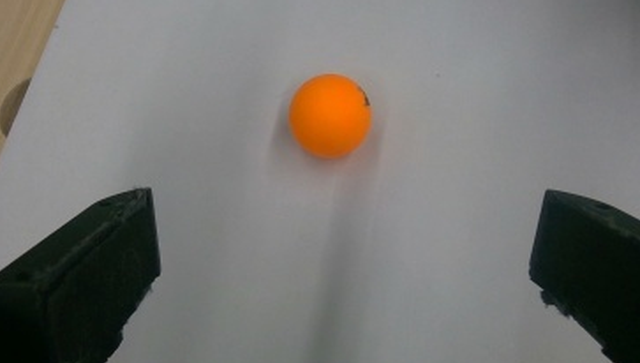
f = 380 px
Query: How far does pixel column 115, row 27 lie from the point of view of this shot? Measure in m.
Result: 0.252
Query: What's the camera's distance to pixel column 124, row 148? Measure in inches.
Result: 8.9
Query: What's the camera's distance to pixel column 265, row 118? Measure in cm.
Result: 22.1
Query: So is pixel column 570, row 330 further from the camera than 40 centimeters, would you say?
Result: no
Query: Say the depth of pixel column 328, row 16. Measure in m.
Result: 0.236
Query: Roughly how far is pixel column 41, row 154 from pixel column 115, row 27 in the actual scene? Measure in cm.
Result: 9.6
